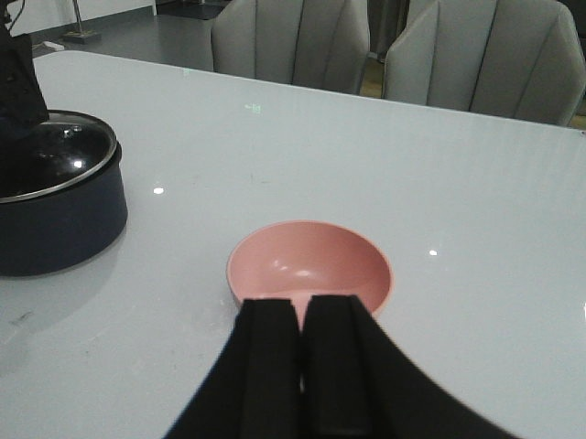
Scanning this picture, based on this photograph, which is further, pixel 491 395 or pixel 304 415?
pixel 491 395

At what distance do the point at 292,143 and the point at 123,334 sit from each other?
409mm

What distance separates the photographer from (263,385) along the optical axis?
3.11 inches

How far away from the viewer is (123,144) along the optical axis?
2.221ft

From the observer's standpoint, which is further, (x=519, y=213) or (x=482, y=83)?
(x=482, y=83)

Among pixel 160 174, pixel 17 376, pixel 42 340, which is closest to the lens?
pixel 17 376

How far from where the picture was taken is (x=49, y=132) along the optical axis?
477mm

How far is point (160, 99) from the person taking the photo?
2.755 ft

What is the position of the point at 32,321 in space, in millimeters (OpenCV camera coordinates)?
(-219, 96, 386)

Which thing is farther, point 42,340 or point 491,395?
point 42,340

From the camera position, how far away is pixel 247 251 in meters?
0.384

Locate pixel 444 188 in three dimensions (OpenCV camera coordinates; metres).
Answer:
(0.204, -0.026, 0.600)

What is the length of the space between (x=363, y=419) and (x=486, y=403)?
31.3 cm

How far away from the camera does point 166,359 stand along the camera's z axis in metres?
0.358

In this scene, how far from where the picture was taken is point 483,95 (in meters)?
1.216

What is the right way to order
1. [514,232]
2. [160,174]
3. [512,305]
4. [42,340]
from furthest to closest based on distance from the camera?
[160,174] → [514,232] → [512,305] → [42,340]

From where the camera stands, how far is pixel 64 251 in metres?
0.426

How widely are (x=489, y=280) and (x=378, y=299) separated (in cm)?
15.4

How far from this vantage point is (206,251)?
473 millimetres

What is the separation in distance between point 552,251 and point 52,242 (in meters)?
0.509

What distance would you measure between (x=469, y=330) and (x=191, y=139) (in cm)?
48.4

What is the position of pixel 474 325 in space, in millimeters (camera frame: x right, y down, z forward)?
(163, 103, 401)

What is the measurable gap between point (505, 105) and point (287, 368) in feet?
4.183
